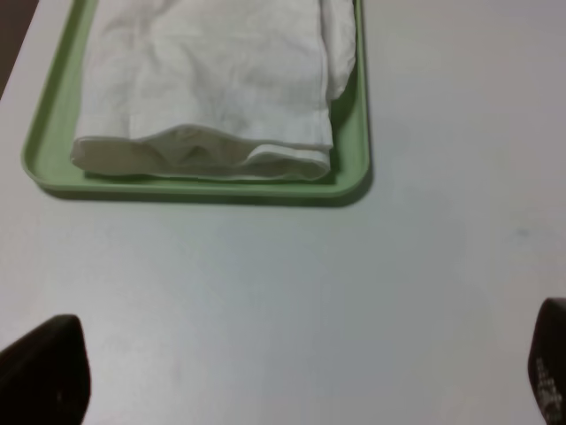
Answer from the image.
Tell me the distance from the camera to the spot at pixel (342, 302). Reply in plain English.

Roughly 298 millimetres.

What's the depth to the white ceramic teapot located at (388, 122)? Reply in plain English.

I don't see a white ceramic teapot.

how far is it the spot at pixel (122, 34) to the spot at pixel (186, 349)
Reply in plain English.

Somewhere around 208 millimetres.

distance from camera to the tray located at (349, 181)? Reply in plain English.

Depth: 335 millimetres.

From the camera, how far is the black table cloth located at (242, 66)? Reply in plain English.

I can't spot any black table cloth.

